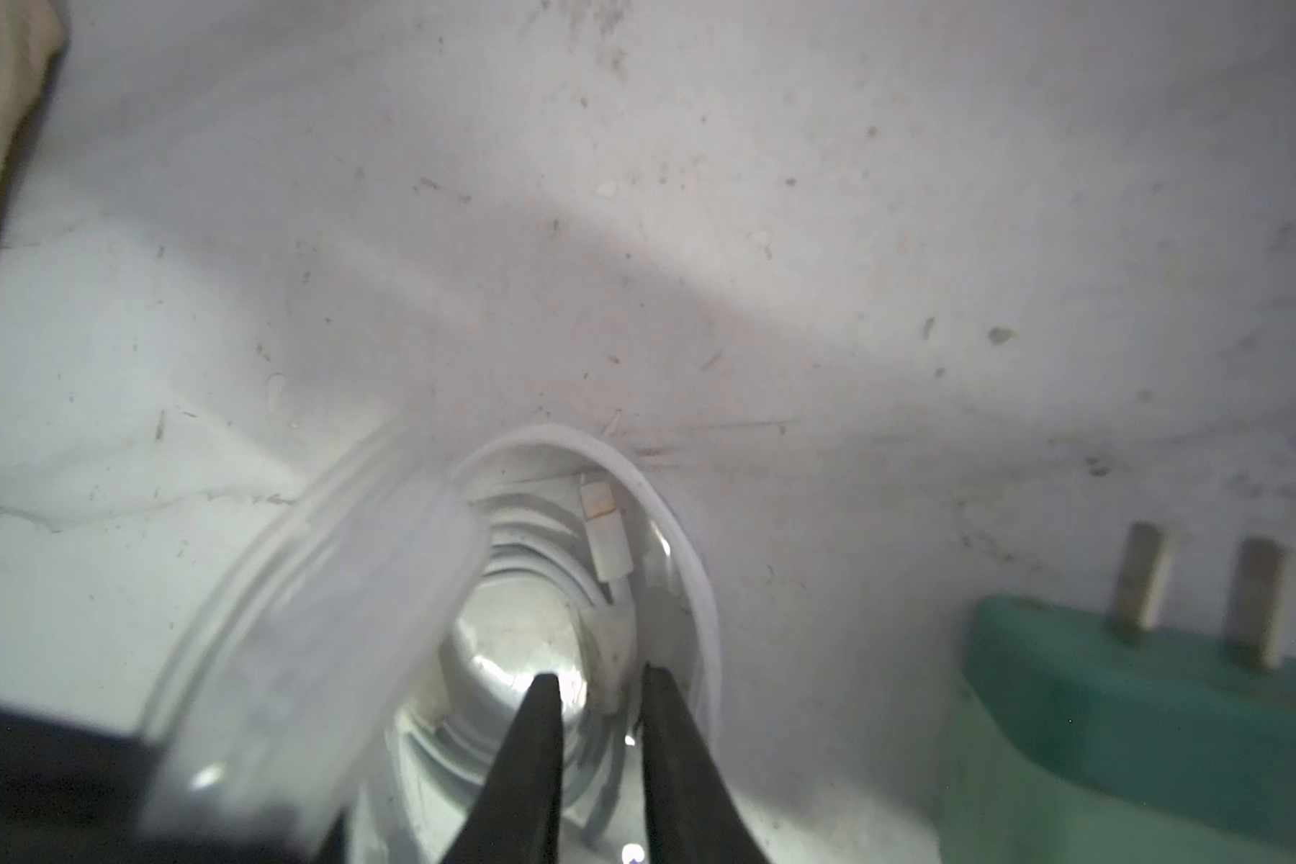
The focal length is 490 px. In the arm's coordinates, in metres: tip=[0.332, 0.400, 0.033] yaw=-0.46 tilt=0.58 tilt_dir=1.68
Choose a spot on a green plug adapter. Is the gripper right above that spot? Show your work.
Green plug adapter: at (1125, 727)
Spot straight below the gripper: (610, 680)
Gap right in the image ≈ 0.071 m
Gap up in the image ≈ 0.016 m, after correcting for the viewing angle (in raw pixels, the point is below the landing spot)
Image right, in the arm's axes = (cos(yaw), sin(yaw)) = (cos(-0.46), sin(-0.46)) = (0.896, -0.444)
Image up, in the arm's axes = (-sin(yaw), cos(yaw)) = (0.444, 0.896)
Move = gap right × image right + gap up × image up = 0.071 × (0.896, -0.444) + 0.016 × (0.444, 0.896) = (0.071, -0.017) m
New position = tip + move = (0.332, 0.400) + (0.071, -0.017) = (0.403, 0.383) m
Length of the move = √(0.071² + (-0.017)²) = 0.073 m
Lined up (within 0.02 m)? 0.073 ≥ 0.02, so no
